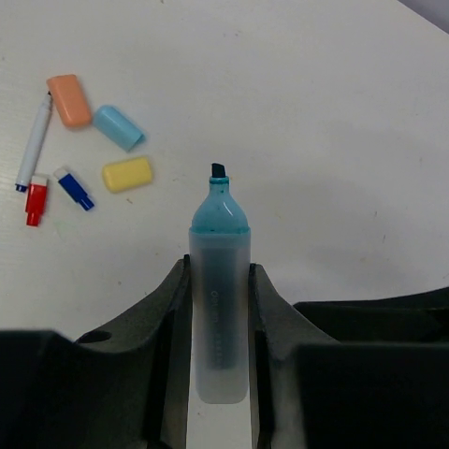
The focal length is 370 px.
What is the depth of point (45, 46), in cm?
30.3
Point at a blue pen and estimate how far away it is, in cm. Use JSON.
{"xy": [219, 309], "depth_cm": 9.6}
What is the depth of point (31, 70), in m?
0.299
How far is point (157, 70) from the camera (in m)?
0.347
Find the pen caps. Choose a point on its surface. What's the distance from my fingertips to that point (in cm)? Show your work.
Where the fingertips would meet: pixel (224, 270), depth ≈ 14.9 cm
Pen caps: pixel (119, 127), depth ≈ 31.5 cm
Forward = object depth - fingertip depth = 31.5 - 14.9 = 16.6 cm
Right of the fingertips ≈ -9.8 cm
Down from the fingertips ≈ -10.3 cm
Distance = √(forward² + right² + down²) = √(16.6² + (-9.8)² + (-10.3)²) = 21.9 cm
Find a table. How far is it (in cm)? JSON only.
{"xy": [362, 140], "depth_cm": 47.1}
